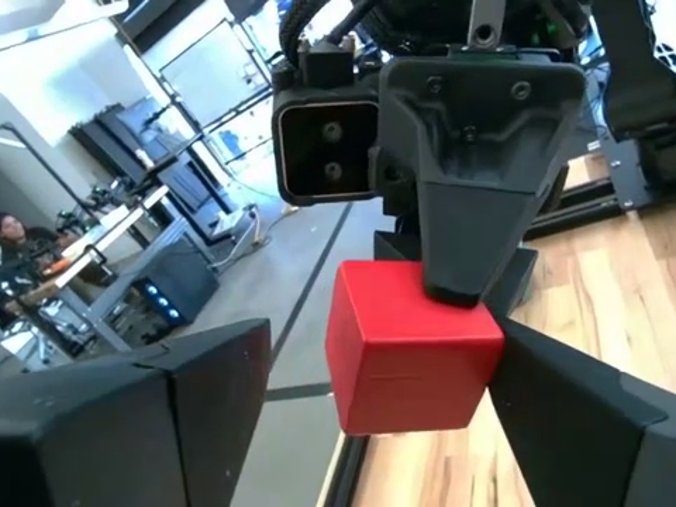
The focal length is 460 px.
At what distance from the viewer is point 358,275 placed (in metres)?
0.11

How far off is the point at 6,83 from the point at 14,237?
1.90m

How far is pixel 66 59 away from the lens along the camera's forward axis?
4621 mm

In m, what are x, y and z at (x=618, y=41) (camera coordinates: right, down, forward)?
(0.289, -0.218, 0.473)

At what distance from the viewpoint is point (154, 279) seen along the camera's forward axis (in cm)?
341.4

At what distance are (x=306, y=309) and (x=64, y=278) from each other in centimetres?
172.0

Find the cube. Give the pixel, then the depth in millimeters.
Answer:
(410, 351), 90 millimeters

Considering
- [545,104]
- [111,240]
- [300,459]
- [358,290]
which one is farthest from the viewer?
[111,240]

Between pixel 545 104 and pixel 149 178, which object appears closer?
pixel 545 104

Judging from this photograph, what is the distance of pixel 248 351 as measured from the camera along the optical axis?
89 millimetres

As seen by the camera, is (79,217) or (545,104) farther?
(79,217)

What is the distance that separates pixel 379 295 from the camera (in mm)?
101

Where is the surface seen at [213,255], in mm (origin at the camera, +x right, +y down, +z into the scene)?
(-1206, 21, 4387)

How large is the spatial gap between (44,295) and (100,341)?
0.64 meters

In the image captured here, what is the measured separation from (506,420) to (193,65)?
18.035ft

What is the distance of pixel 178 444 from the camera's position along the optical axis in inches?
2.33

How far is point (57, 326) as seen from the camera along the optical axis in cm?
347.1

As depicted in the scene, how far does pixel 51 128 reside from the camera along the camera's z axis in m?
4.42
